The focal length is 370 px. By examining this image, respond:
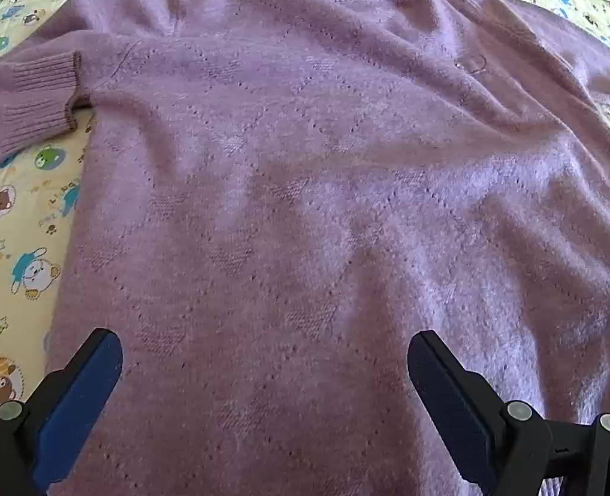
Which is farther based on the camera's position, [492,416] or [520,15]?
[520,15]

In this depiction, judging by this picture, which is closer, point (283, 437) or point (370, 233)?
point (283, 437)

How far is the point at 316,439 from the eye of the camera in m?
0.146

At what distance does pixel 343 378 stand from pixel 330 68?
232 mm

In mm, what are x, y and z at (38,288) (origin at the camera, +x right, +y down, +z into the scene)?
(-158, 27, 179)

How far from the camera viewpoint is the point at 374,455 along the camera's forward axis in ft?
0.468

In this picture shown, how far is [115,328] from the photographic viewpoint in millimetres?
161

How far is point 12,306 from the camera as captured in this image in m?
0.170

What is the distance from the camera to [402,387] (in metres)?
0.159

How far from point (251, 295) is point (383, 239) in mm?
79

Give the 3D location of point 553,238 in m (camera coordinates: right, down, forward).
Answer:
(0.173, -0.004, 0.213)

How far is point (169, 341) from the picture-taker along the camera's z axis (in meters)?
0.163

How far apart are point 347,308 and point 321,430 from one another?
0.201 ft

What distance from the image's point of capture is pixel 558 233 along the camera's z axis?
21.5 cm

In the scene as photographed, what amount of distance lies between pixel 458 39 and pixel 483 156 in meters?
0.170

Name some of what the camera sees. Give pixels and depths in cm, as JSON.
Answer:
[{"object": "mauve knit sweater", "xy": [331, 198], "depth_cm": 21.6}]

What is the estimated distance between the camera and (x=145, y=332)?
164mm

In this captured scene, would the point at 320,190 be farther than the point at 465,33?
No
